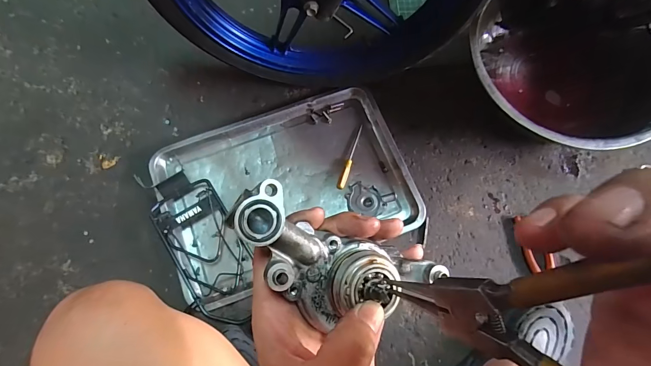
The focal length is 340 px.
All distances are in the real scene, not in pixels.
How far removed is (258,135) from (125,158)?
11.48 inches

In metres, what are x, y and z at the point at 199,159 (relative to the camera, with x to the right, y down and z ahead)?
(-0.267, -0.051, 0.710)

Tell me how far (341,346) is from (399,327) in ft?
1.741

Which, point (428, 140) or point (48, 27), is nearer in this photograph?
point (428, 140)

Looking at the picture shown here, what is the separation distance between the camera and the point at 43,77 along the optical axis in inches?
30.61

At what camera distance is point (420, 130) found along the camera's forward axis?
28.43 inches

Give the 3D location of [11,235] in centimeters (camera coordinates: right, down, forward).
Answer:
(-64.8, 10.9, 69.5)

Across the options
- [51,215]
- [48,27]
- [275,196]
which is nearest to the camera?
[275,196]

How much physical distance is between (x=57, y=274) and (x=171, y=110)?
398 millimetres

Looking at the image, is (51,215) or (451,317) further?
(51,215)

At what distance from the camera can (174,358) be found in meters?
0.277

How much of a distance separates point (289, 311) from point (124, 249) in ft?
2.029

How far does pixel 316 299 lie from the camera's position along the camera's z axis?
19.9 centimetres

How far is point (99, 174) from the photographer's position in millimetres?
718

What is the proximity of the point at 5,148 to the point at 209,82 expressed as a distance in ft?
1.505

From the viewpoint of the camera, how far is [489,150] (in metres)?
0.720

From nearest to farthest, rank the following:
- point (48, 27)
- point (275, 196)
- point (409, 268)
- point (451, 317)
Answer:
point (275, 196) → point (409, 268) → point (451, 317) → point (48, 27)

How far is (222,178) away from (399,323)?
454 mm

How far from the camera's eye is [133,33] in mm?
803

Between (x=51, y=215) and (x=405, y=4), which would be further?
(x=405, y=4)

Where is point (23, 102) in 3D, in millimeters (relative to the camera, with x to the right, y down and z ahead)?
(-684, -182, 763)

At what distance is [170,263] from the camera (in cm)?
65.2

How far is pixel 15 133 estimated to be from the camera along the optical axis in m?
0.739
